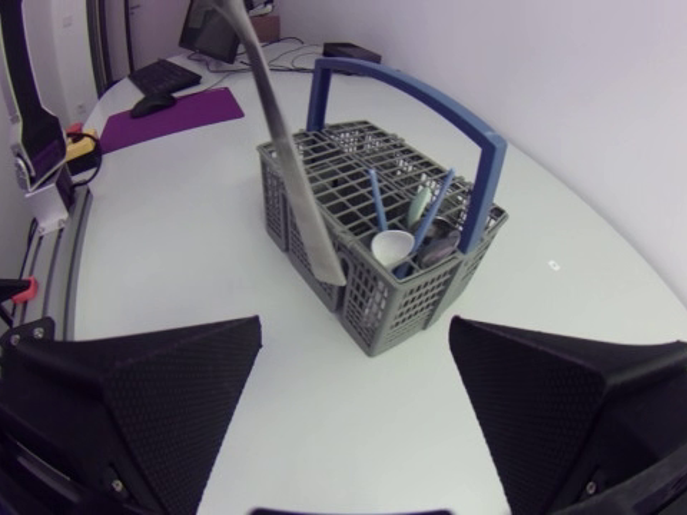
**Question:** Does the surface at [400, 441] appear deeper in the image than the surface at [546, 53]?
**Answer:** No

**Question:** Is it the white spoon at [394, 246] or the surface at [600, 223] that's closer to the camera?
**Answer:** The white spoon at [394, 246]

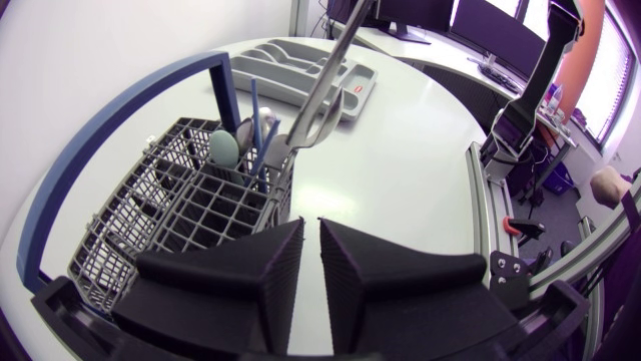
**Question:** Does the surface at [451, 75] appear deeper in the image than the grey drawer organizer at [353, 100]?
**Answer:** Yes

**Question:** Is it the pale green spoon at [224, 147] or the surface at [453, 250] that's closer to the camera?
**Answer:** The pale green spoon at [224, 147]

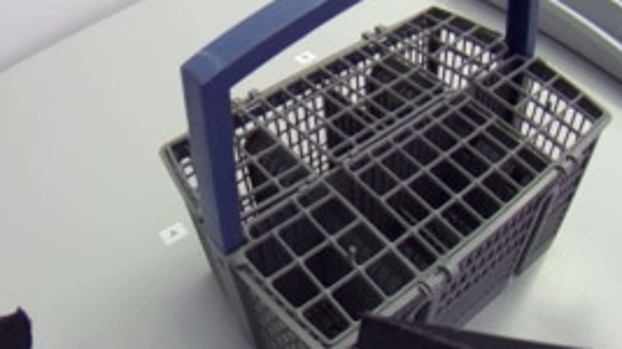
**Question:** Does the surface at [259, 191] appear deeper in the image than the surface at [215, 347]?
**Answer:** No

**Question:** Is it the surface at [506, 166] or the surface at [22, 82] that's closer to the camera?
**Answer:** The surface at [506, 166]

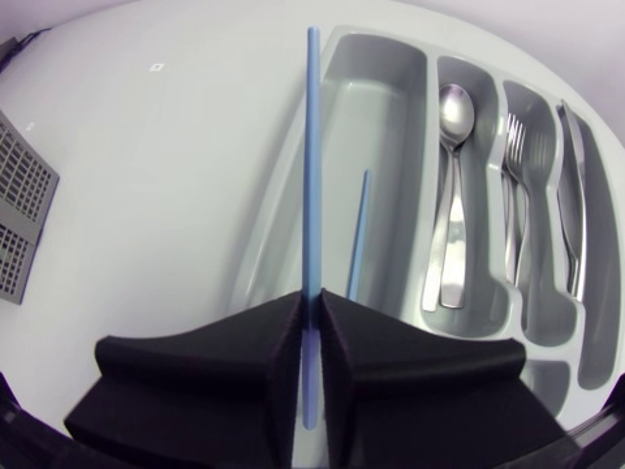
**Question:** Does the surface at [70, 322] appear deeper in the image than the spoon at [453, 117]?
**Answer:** No

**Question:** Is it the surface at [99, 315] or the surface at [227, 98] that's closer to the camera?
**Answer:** The surface at [99, 315]

